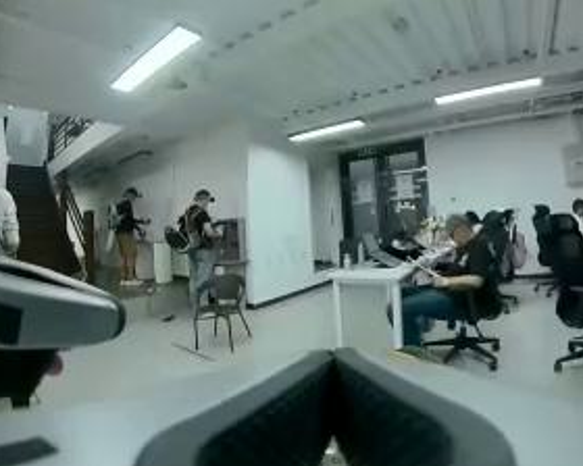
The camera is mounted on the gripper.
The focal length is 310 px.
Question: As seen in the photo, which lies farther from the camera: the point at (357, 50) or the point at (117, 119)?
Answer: The point at (117, 119)

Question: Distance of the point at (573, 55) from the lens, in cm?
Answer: 232 centimeters

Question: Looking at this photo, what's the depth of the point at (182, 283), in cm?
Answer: 491 centimeters

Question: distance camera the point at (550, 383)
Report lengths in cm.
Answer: 157 centimeters

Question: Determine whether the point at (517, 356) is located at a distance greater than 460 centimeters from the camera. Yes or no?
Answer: No

